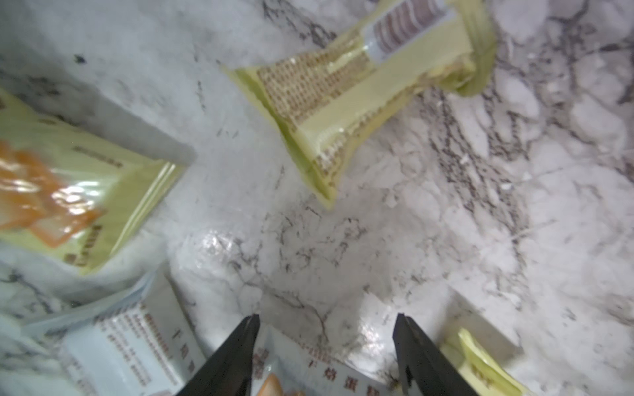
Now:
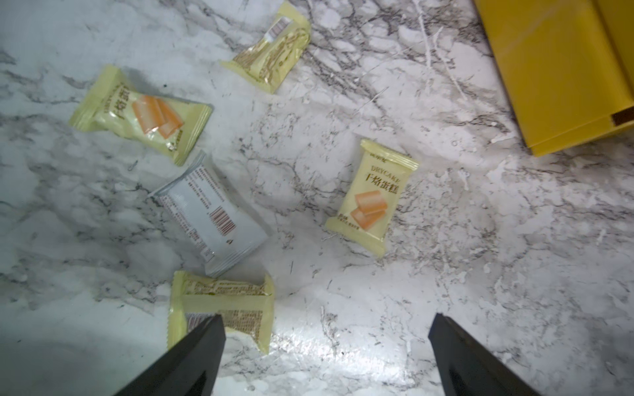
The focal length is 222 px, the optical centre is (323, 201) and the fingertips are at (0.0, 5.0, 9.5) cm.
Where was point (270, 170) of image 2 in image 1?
[279, 312]
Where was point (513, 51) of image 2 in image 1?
out of view
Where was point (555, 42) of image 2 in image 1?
out of view
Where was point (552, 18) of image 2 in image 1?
out of view
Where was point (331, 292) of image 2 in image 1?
out of view
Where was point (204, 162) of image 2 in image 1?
[148, 291]
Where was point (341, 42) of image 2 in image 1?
[518, 90]
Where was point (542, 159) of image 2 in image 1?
out of view
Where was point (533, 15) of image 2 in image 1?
out of view
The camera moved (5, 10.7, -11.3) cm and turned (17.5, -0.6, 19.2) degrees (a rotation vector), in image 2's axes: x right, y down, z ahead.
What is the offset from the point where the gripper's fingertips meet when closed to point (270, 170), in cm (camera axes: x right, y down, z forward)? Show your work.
Same point in image 1: (279, 312)
Lens distortion: small
Without the rotation = (279, 312) rotated by (-17.5, 0.6, -19.2) degrees = (333, 426)
Disparity in y = 426 - 170 = 256 px
Pixels from centre = 426 - 201 = 225 px
Depth = (focal length * move down - pixels from centre * move ahead) / disparity = (222 * 10.7 - 225 * (-11.3)) / 256 = (2375.4 - (-2542.5)) / 256 = 4917.9 / 256 = 19.2 cm
Right of the camera: about -4.7 cm
Down from the camera: about -2.5 cm
Offset = (right, down, depth) - fingertips = (-4.7, -2.5, 19.2) - (0.0, 5.0, 9.5) = (-4.7, -7.5, 9.7) cm
Would the fingertips close on that exact spot? no
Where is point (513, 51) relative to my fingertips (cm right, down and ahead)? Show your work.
Same point in image 1: out of view, so can't triangulate
Estimated depth: about 20.1 cm
Right of the camera: about 17.2 cm
Down from the camera: about -12.8 cm
Offset = (right, down, depth) - fingertips = (17.2, -12.8, 20.1) - (0.0, 5.0, 9.5) = (17.2, -17.8, 10.6) cm
Would the fingertips close on that exact spot? no
